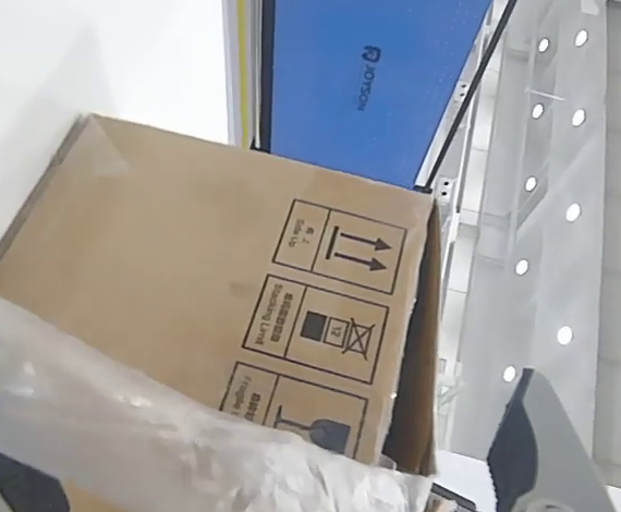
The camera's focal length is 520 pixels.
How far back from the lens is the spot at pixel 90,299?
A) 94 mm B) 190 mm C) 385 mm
B

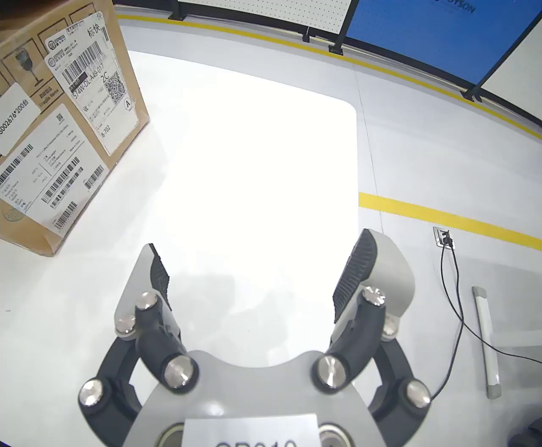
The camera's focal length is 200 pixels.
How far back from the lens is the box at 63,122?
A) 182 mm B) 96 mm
A

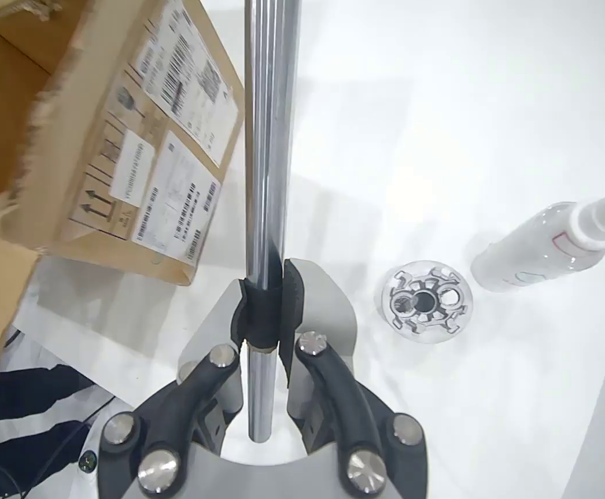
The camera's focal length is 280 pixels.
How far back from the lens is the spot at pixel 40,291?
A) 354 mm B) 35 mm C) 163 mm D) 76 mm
A

